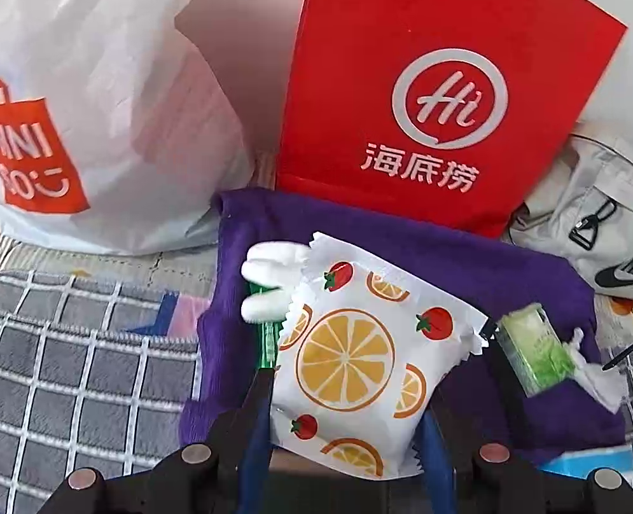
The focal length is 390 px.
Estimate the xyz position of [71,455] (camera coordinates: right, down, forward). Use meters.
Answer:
(-0.165, 0.127, 0.197)

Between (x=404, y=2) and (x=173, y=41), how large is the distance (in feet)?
0.452

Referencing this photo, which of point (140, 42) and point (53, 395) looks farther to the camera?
point (53, 395)

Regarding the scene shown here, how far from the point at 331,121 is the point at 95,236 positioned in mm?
193

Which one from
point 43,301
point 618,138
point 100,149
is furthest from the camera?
point 618,138

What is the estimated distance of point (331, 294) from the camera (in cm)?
10.6

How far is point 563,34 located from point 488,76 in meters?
0.067

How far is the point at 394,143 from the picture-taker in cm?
28.5

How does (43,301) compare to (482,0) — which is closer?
(482,0)

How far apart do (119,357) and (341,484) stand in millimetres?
177

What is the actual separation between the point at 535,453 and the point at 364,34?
31.1 cm

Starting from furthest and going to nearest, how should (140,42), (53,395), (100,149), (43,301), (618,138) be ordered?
(618,138)
(43,301)
(53,395)
(100,149)
(140,42)

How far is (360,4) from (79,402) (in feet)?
1.039

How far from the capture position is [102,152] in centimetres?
18.8

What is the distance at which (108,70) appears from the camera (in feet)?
0.511

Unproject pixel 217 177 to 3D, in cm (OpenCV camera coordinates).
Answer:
(-7.4, -6.0, 28.1)

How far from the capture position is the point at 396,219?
0.336m

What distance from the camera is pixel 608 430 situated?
0.784 ft

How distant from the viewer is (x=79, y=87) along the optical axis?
0.155m

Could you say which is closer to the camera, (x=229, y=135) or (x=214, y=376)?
(x=214, y=376)

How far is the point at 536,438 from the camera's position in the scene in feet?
0.858

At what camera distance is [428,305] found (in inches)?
3.98

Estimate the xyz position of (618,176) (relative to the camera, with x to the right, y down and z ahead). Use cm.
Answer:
(29.7, -8.6, 29.8)
